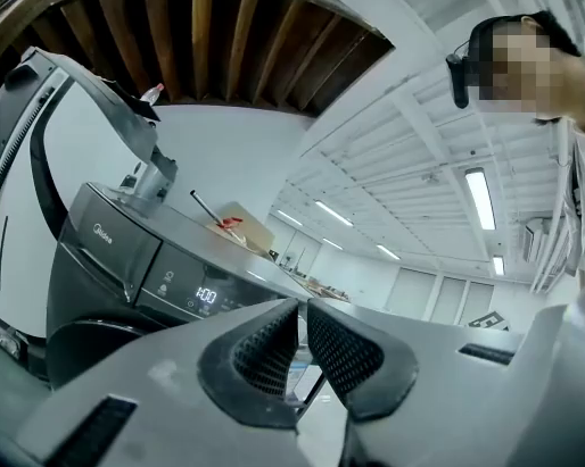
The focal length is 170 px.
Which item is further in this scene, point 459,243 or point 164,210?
point 459,243

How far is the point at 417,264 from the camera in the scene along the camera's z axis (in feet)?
15.452

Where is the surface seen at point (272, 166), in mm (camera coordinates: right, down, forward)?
(-223, -732, 1785)

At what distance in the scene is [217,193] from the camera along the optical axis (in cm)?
158.3

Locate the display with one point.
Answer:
(206, 295)

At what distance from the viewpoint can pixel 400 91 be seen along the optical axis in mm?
930

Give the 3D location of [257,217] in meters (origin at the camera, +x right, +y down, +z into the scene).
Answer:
(-0.364, -0.164, 1.777)

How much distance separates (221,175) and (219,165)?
10.4 cm

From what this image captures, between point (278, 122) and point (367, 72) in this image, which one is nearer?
point (367, 72)

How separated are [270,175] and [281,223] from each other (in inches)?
146.92

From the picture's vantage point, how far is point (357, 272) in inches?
220.94

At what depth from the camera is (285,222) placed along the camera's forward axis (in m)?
5.505

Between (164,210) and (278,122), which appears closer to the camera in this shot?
(164,210)

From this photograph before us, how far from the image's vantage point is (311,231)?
5406 mm

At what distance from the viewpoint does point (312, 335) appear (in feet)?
0.336

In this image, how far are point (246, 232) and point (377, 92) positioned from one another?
5.618ft

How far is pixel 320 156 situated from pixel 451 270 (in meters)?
5.122

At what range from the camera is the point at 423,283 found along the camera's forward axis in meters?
4.584
